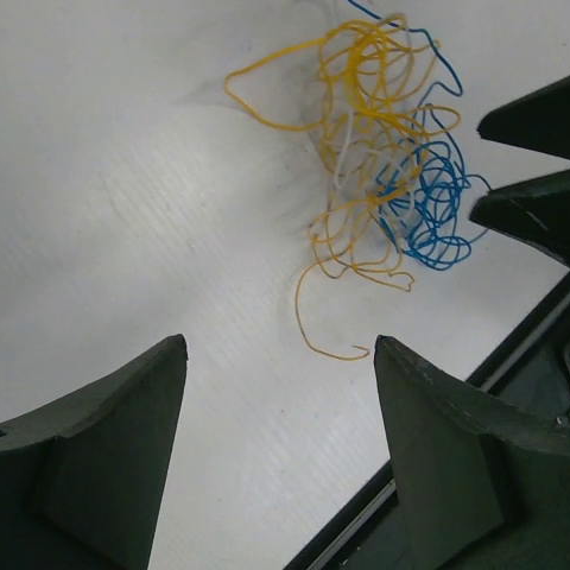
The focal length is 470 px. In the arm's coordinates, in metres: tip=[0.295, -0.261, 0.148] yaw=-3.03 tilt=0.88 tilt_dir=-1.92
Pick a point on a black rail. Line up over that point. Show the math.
Black rail: pixel (518, 346)
Going straight down, the gripper lands at: (173, 297)
Offset right in the picture ≈ 0.311 m
Offset up in the picture ≈ -0.064 m
Picture right, in the arm's axes = (cos(yaw), sin(yaw)) = (cos(-3.03), sin(-3.03)) = (-0.994, -0.111)
Picture up, in the arm's axes = (-sin(yaw), cos(yaw)) = (0.111, -0.994)
Move = offset right × picture right + offset up × picture up = 0.311 × (-0.994, -0.111) + (-0.064) × (0.111, -0.994) = (-0.316, 0.029) m
Goal = tip + move = (0.295, -0.261) + (-0.316, 0.029) = (-0.021, -0.232) m
Distance to move = √((-0.316)² + 0.029²) = 0.317 m
Lined up to begin with (within 0.02 m)? 0.317 ≥ 0.02, so no
